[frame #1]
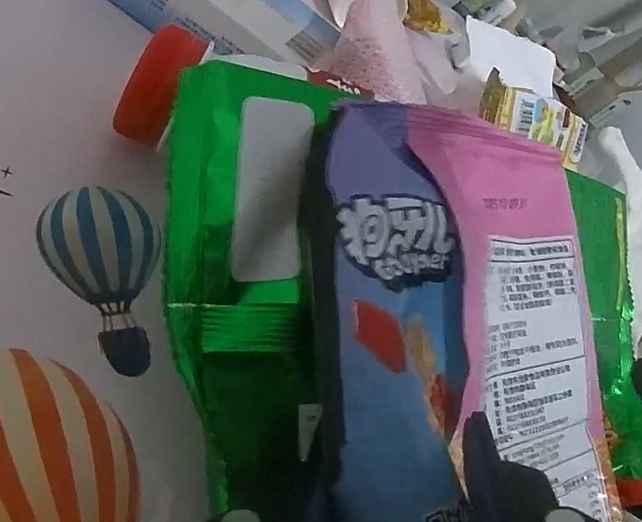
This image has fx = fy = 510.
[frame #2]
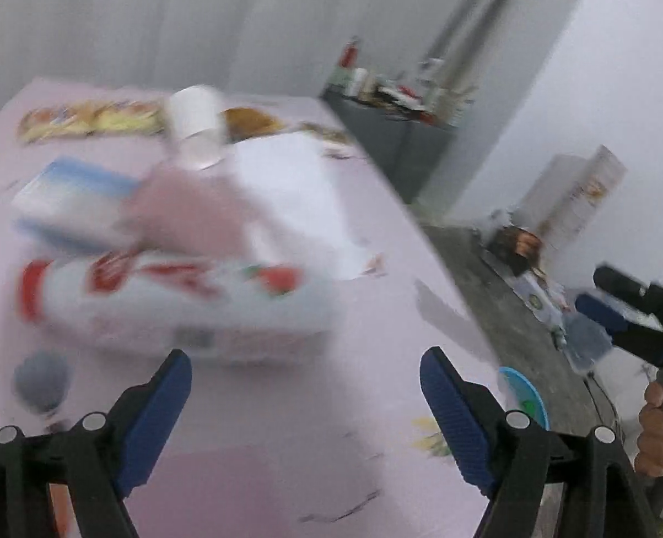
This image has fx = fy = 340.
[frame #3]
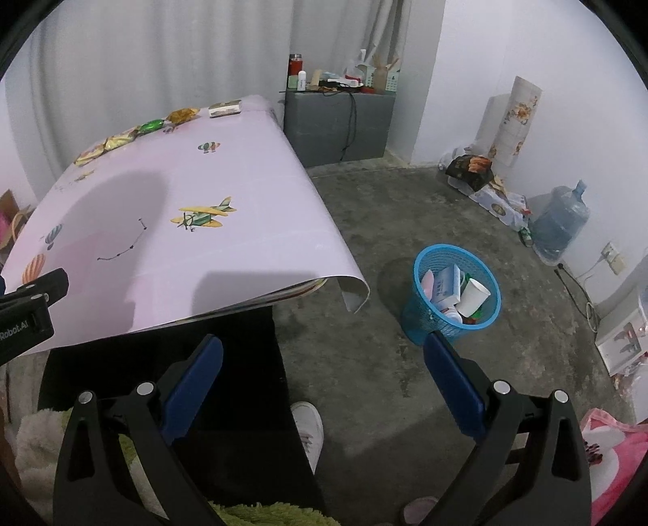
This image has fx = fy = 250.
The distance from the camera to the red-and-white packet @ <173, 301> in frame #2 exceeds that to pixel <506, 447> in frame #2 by 9.7 centimetres.
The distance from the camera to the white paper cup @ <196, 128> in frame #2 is 30.9 centimetres.
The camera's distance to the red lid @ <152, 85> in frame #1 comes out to 15.2 centimetres.
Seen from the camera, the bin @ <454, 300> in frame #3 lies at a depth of 53.7 centimetres.
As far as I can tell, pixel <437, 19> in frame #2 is 104.5 centimetres from the camera.
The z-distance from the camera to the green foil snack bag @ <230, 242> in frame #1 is 12.3 centimetres.
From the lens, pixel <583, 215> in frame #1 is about 19.9 centimetres away.
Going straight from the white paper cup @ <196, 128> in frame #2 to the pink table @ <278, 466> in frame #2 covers 31.4 centimetres.
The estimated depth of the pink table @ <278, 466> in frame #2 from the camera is 17.9 centimetres.
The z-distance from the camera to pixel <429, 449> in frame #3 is 47.0 centimetres.
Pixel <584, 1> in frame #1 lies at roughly 115.4 centimetres from the camera.
